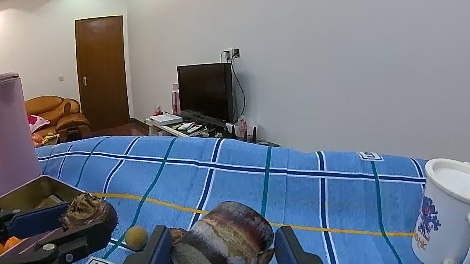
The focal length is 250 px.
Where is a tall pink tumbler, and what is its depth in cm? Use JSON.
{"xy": [8, 160], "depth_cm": 33.3}
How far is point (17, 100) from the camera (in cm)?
33.7
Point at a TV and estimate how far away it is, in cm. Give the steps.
Pixel: (206, 85)
Opposite edges: (204, 63), (207, 116)
Size in pixels = √((207 − 204)² + (116 − 63)²) = 53 px
Real size ≈ 43.1 cm
Distance from the camera = focal length × real size / size in pixels = 250 × 43.1 / 53 = 203.3 cm
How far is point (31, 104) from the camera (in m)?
2.895
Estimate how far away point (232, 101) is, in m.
1.778
